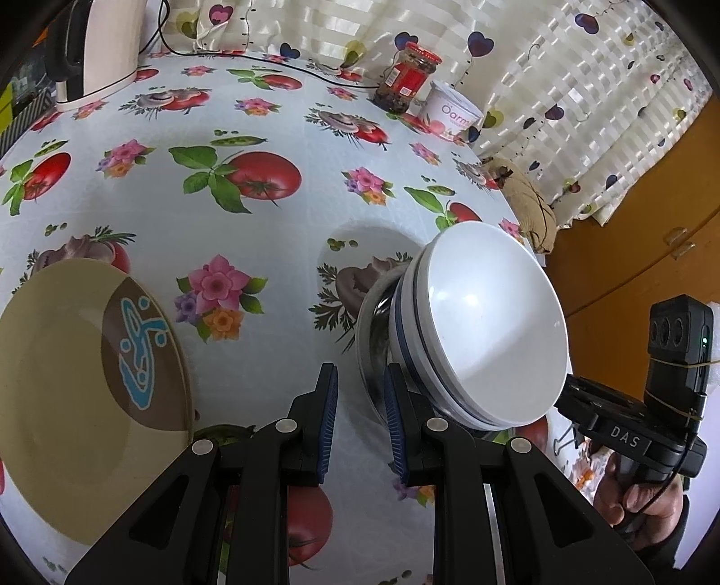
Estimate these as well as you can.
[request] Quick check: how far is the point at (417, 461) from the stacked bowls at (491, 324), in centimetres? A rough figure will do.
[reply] 12 centimetres.
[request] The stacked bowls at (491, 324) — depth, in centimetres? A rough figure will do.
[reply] 16 centimetres.
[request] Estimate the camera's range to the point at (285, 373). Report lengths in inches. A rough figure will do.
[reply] 6 inches.
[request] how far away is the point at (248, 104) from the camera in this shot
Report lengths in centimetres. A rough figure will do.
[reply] 25 centimetres.
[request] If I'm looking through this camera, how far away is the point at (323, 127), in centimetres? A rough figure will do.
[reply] 28 centimetres.
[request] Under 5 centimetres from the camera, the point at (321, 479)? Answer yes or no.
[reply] No.
